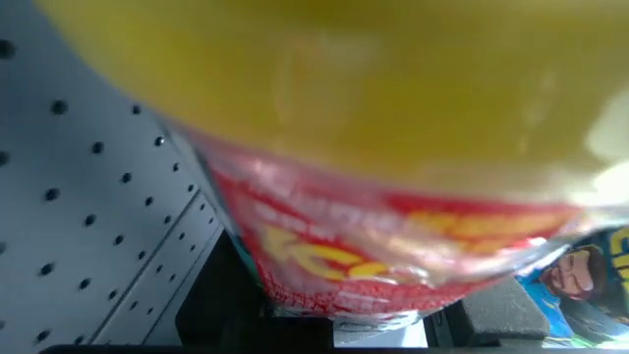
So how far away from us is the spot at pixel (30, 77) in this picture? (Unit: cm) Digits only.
10.5
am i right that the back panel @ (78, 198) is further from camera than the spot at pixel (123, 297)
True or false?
false
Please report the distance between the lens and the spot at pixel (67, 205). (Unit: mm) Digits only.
131
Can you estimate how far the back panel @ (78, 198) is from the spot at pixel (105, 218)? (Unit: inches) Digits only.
0.8
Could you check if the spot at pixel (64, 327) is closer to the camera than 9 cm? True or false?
false
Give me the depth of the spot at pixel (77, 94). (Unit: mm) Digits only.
121
